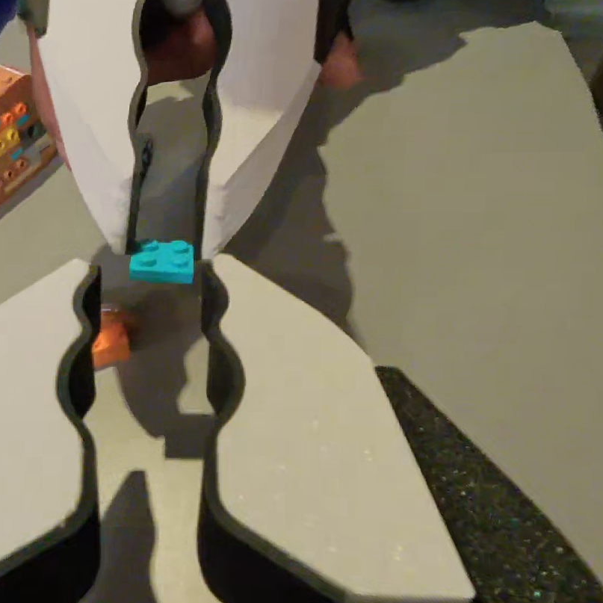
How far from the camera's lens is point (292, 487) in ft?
0.251

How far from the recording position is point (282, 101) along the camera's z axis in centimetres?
15.1

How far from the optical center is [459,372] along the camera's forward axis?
0.749 ft

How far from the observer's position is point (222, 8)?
151 mm

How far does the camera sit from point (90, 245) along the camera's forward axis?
241mm

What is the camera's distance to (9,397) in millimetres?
80
